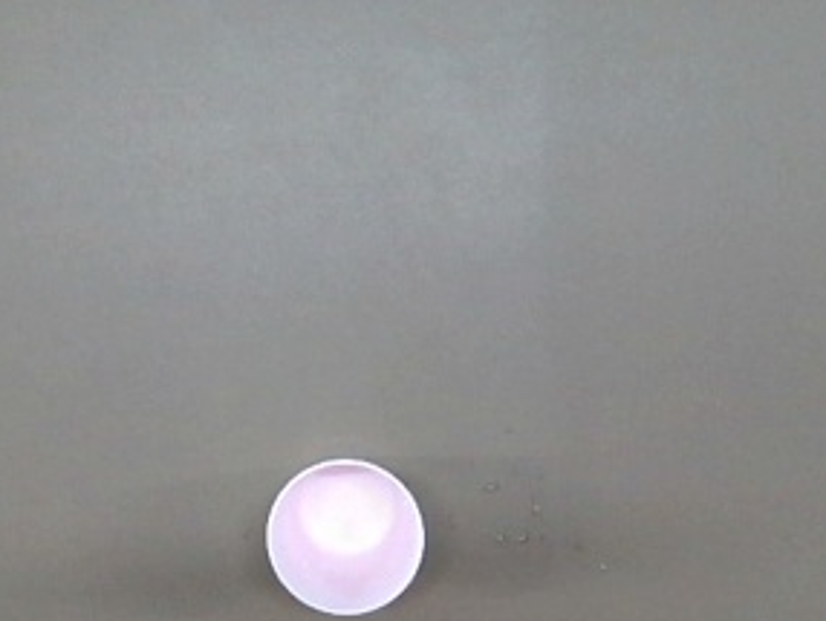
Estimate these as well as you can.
Does the width of the pink cup exceed 5 centimetres? (Y/N) -> Y
